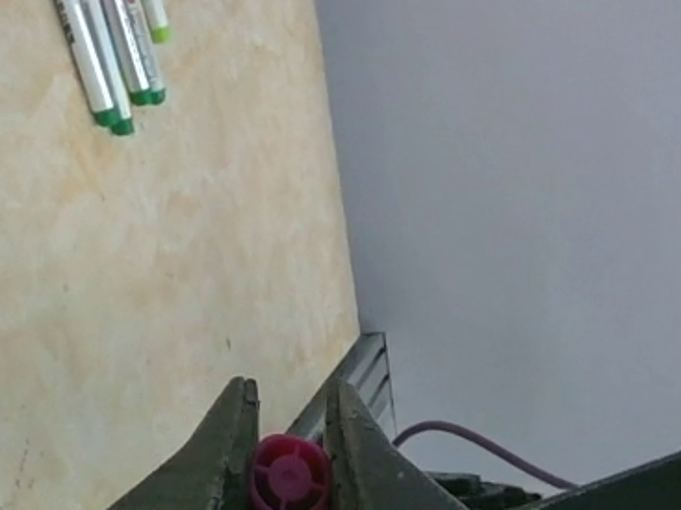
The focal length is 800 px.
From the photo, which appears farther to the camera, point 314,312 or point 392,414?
point 392,414

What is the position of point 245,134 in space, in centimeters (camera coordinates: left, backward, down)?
(6.2, -52.1, -7.8)

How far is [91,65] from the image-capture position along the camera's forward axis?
1.108ft

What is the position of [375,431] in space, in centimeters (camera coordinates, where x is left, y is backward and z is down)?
(-0.5, -11.4, 2.5)

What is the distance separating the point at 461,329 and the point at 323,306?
0.652ft

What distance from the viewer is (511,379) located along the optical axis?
0.786m

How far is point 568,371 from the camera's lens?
76.8 centimetres

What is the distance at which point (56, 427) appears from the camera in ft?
1.003

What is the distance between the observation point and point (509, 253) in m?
0.759

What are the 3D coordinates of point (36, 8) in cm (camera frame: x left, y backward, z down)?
(12.1, -31.6, -9.8)

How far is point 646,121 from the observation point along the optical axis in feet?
2.294

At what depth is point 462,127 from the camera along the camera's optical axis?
74.4 centimetres

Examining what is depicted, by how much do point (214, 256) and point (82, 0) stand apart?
0.168 m

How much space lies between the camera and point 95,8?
1.118ft

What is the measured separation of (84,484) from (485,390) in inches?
21.32

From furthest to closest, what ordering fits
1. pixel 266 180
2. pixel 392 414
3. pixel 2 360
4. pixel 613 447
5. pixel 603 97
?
1. pixel 392 414
2. pixel 613 447
3. pixel 603 97
4. pixel 266 180
5. pixel 2 360

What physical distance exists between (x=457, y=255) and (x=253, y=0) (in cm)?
32.9

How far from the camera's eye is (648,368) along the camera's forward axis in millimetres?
743

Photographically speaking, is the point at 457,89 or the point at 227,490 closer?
the point at 227,490

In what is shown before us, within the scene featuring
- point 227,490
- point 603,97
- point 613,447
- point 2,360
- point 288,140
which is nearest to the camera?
point 227,490

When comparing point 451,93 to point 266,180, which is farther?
point 451,93

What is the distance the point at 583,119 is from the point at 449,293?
0.200m

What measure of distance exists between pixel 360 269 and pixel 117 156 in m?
0.459
